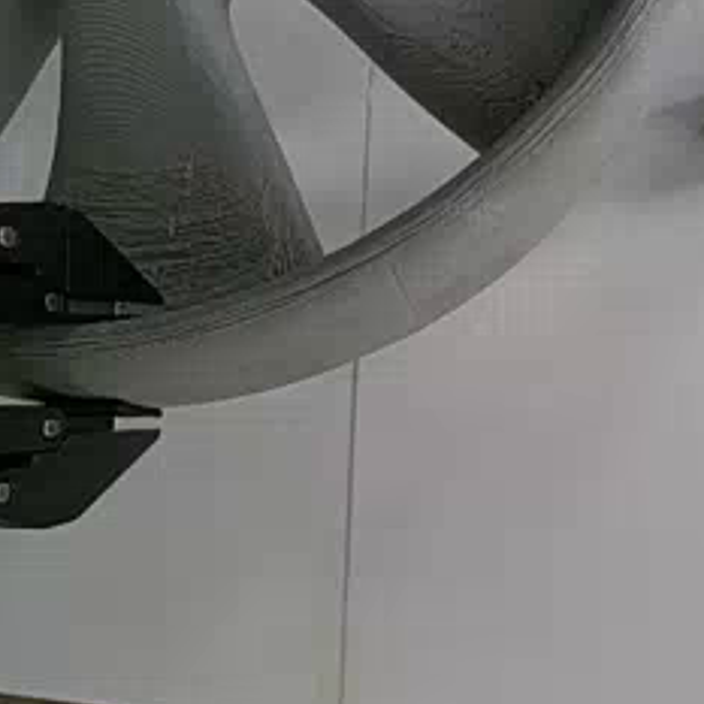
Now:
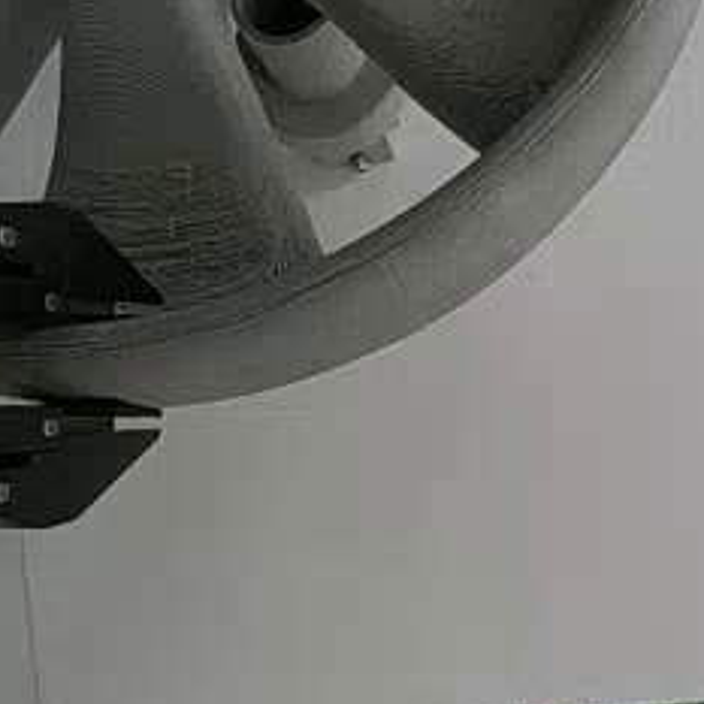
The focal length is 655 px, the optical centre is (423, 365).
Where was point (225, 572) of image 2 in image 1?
[573, 568]
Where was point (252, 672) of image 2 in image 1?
[590, 684]
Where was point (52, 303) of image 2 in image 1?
on the gripper
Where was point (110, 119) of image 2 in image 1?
moved
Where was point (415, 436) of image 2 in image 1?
out of view
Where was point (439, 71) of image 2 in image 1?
moved
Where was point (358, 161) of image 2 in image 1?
out of view
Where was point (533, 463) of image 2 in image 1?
out of view
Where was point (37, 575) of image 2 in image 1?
[362, 535]
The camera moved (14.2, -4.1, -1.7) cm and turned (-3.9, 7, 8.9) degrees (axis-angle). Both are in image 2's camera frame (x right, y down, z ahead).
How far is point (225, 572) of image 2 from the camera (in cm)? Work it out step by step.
Same point in image 1: (573, 568)
Lens distortion: small
Corrected for the turn = (573, 568) rotated by (3.9, -7, -8.9) degrees = (514, 498)
Disparity in x = 514 - 225 = 289 px
Pixels from centre = 514 - 423 = 91 px
Depth = (focal length * move right - pixels from centre * move ahead) / disparity = (655 * 14.2 - 91 * (-1.7)) / 289 = (9301 - (-154.7)) / 289 = 9455.7 / 289 = 32.7 cm
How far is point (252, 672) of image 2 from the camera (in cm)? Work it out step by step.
Same point in image 1: (590, 684)
Lens distortion: small
Corrected for the turn = (590, 684) rotated by (3.9, -7, -8.9) degrees = (545, 601)
Disparity in x = 545 - 252 = 293 px
Pixels from centre = 545 - 423 = 122 px
Depth = (focal length * move right - pixels from centre * move ahead) / disparity = (655 * 14.2 - 122 * (-1.7)) / 293 = (9301 - (-207.4)) / 293 = 9508.4 / 293 = 32.5 cm
